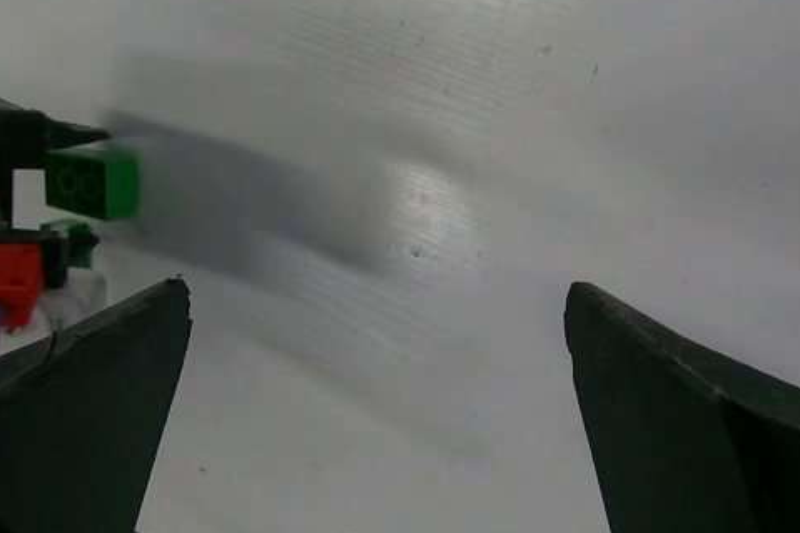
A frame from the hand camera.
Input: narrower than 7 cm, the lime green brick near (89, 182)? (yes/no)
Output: yes
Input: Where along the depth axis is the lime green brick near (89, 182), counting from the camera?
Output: Estimated at 0.342 m.
